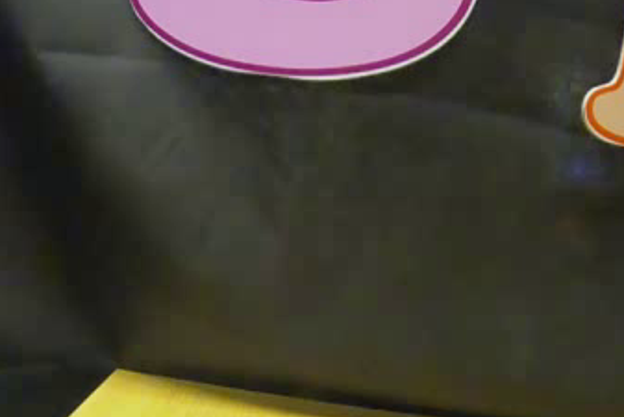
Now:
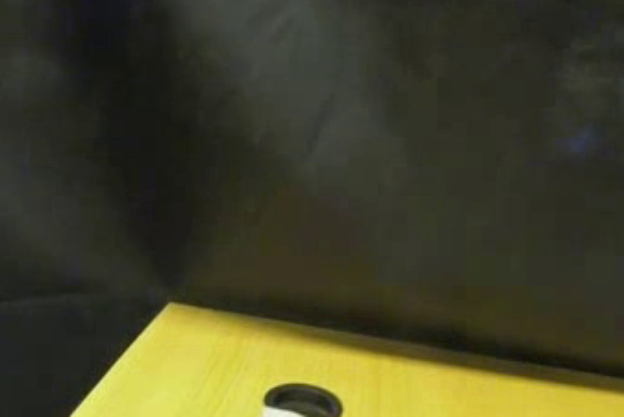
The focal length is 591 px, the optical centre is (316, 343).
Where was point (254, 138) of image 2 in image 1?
[160, 237]
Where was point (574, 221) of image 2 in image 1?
[442, 292]
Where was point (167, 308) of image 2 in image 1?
[113, 376]
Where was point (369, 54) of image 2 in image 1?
[243, 162]
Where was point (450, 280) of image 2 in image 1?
[337, 349]
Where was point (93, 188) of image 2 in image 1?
[40, 281]
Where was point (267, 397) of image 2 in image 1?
out of view
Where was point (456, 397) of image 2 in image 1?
out of view
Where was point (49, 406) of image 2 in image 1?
out of view
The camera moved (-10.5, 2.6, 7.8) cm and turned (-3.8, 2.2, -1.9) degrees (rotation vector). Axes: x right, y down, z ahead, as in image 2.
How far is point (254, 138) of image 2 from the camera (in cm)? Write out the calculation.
In image 1: (160, 237)
Lens distortion: too large to triangulate
Estimated depth ≈ 39.8 cm
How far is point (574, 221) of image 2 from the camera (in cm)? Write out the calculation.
In image 1: (442, 292)
Lens distortion: too large to triangulate
Estimated depth ≈ 40.7 cm
